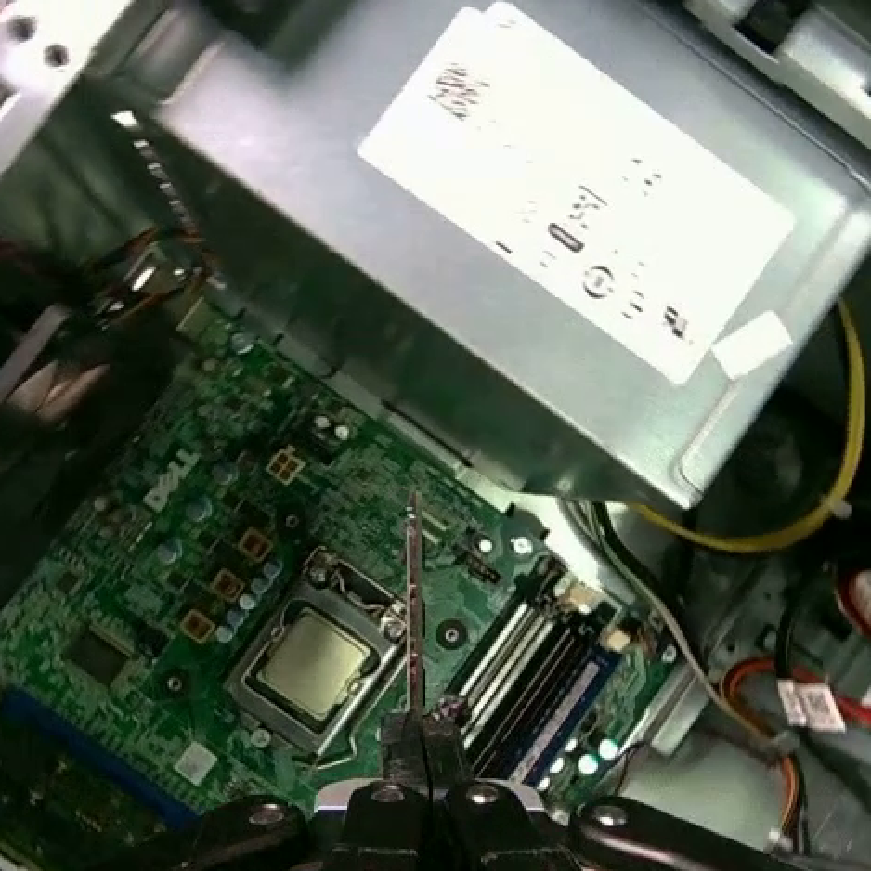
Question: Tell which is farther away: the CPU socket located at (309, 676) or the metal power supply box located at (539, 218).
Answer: The CPU socket sits farther back.

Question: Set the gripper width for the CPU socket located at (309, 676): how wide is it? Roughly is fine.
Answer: About 5 centimeters, judging by the image.

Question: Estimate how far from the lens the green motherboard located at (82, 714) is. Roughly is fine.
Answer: Estimated at 27 centimeters.

